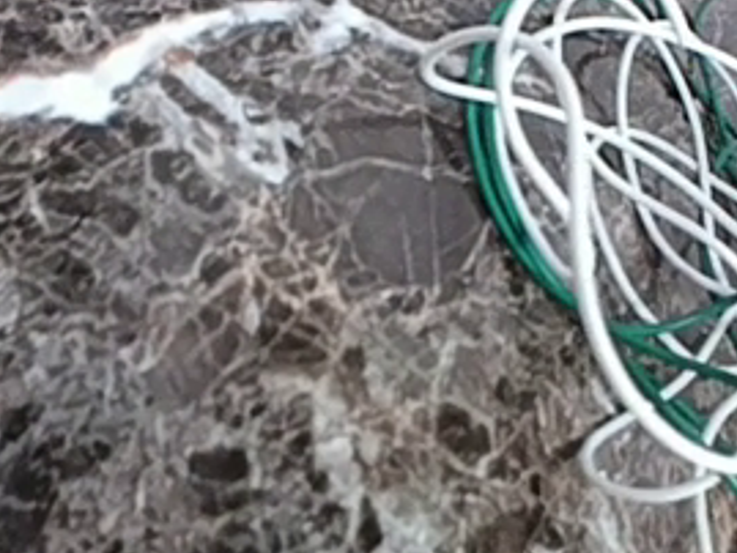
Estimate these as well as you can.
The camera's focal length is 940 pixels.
Q: In this picture, how far from the camera is the point at column 382, row 338, in m?
A: 0.127
Q: Tell me how far into the scene the point at column 489, row 272 sits, measured from the camera. [m]
A: 0.143
Q: Please tell me the depth of the point at column 89, row 428 as seen from the camera. [m]
A: 0.098
Q: What's the depth to the point at column 324, row 540, in m?
A: 0.112
Q: Tell me how far into the scene the point at column 395, row 499 sits, measured from the camera. [m]
A: 0.121
Q: Looking at this photo, is the point at column 341, row 431 farther from the camera than the point at column 491, row 15?
A: no
